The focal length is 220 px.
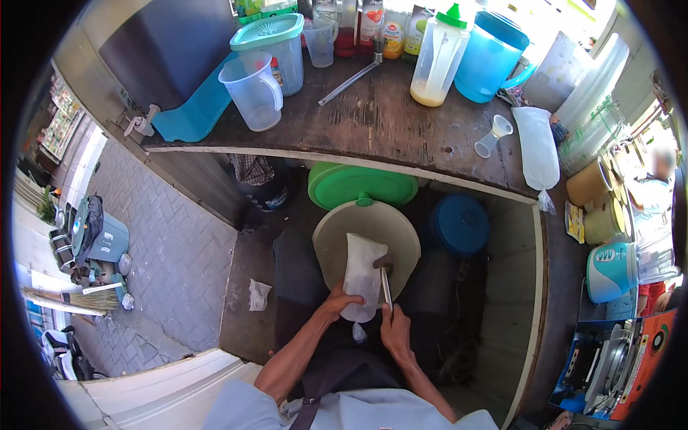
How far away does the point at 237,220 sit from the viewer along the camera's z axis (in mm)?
1101

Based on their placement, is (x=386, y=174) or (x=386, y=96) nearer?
(x=386, y=96)

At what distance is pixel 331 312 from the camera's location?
0.485m

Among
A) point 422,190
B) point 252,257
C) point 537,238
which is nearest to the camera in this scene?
point 537,238

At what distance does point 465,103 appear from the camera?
0.431 meters

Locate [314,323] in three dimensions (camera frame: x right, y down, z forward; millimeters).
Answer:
(-84, 239, 454)

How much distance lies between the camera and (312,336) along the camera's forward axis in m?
0.431

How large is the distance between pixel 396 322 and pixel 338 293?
0.161m

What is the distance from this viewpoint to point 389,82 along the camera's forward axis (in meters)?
0.434

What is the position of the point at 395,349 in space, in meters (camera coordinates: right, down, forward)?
(0.095, 0.286, 0.410)

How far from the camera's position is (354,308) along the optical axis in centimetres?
49.9

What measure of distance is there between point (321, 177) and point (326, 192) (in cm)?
6.7

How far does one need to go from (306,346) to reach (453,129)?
0.547 metres

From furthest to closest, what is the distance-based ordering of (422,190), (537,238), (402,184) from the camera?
(422,190)
(402,184)
(537,238)

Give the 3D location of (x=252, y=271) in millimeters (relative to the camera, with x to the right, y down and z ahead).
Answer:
(-540, 296, 1097)

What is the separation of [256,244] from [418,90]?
1.101 metres

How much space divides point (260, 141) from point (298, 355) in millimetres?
429

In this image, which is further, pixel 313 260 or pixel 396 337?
pixel 313 260

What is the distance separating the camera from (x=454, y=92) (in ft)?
1.447

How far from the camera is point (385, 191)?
683 millimetres

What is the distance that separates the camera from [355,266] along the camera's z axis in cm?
53.4

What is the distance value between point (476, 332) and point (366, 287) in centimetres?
94.0

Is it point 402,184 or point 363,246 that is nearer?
point 363,246
